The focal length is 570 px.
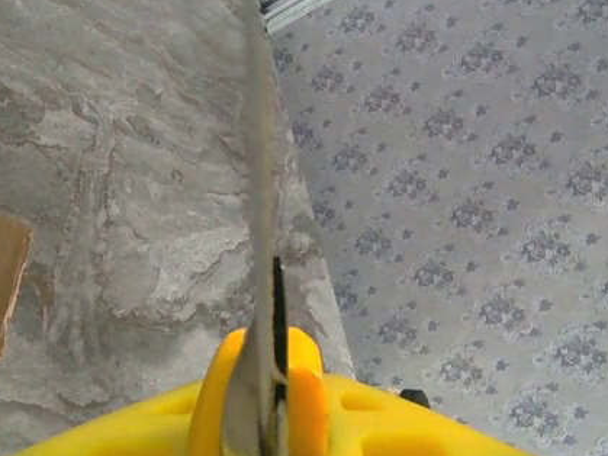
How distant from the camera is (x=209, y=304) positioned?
50.0 cm

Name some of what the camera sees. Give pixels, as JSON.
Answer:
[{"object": "thin metal blade", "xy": [264, 267]}]

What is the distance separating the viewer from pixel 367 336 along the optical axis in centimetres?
76.1

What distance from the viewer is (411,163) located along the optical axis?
727 mm

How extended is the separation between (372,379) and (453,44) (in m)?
0.43

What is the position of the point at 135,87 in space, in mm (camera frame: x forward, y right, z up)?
(491, -150, 125)

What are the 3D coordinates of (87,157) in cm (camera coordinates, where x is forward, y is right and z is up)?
(42.4, -16.7, 5.4)

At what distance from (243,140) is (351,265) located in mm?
246

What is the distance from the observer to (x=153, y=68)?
0.52 meters

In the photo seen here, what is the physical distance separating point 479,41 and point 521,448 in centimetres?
46.8

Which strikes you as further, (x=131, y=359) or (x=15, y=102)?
(x=131, y=359)

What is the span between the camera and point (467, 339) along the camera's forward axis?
70.0 cm

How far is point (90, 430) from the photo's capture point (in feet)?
0.23

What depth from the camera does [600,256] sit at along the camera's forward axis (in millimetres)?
631

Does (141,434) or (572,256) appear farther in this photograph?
(572,256)

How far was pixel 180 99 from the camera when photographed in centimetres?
54.1

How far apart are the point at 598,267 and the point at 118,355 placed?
501mm

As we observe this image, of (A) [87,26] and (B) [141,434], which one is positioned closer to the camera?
(B) [141,434]
